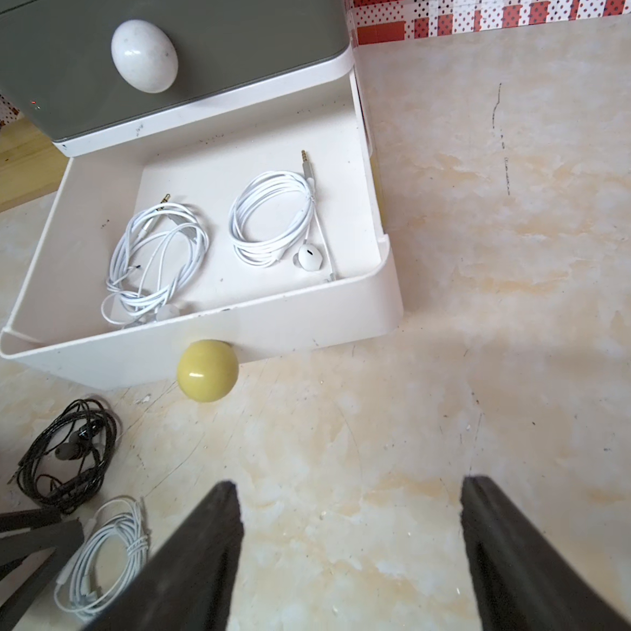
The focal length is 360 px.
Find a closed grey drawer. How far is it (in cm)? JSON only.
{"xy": [247, 48], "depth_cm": 19.3}
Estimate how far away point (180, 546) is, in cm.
7.3
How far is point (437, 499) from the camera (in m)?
0.222
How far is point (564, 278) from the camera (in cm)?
27.0
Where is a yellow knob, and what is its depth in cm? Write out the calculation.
Position in the image: (207, 371)
Edge pixels: (176, 371), (238, 371)
Apparent span = 238 − 176 = 62 px
Actual span ≈ 2.8 cm
Distance = focal length × actual span / apparent span = 360 × 2.8 / 62 = 16.3 cm
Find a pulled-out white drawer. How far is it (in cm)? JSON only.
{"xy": [304, 313], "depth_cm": 16.9}
